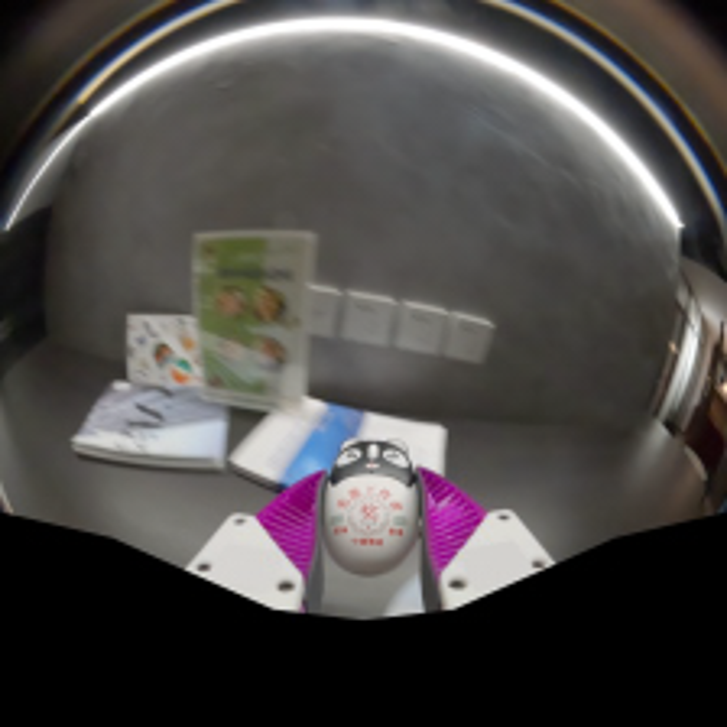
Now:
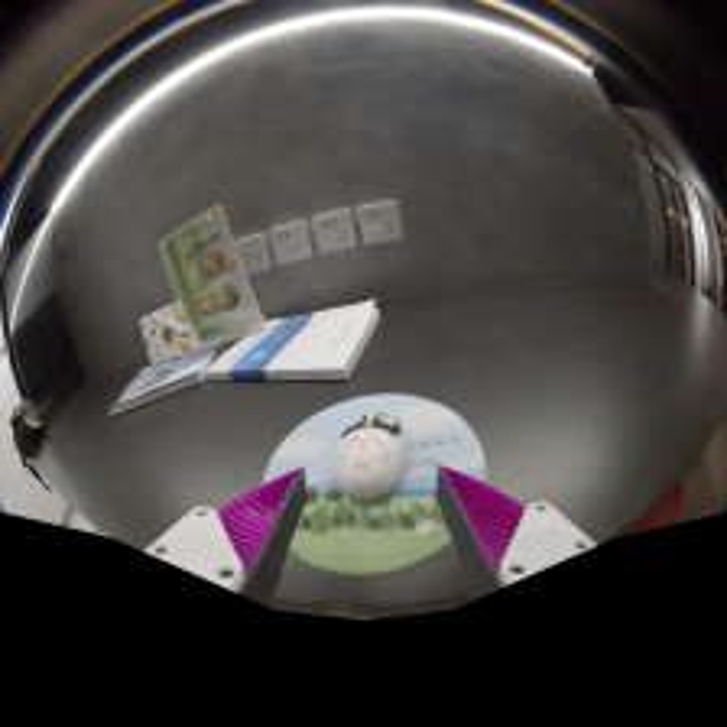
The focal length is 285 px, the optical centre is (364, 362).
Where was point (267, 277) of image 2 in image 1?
[322, 345]
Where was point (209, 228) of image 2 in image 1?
[280, 258]
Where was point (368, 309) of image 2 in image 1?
[439, 440]
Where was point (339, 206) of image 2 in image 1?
[435, 303]
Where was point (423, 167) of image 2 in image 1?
[530, 297]
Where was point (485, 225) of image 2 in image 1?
[548, 371]
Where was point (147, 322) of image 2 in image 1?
[137, 324]
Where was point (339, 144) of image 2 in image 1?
[469, 231]
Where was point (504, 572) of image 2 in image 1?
on the gripper
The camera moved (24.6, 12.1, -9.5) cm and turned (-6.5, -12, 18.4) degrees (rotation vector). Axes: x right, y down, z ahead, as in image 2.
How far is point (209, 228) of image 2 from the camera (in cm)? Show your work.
Match in image 1: (280, 258)
Lens distortion: too large to triangulate
Estimated depth ≈ 50.7 cm
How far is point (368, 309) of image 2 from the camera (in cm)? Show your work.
Match in image 1: (439, 440)
Lens distortion: small
Without the rotation = (439, 440) rotated by (6.5, 12, -18.4) degrees = (522, 373)
Disparity in x = 522 - 368 = 154 px
Pixels from centre = 522 - 364 = 158 px
Depth = (focal length · move right - pixels from centre · move ahead) / disparity = (285 · 24.6 - 158 · (-9.5)) / 154 = (7011 - (-1501)) / 154 = 8512 / 154 = 55.3 cm
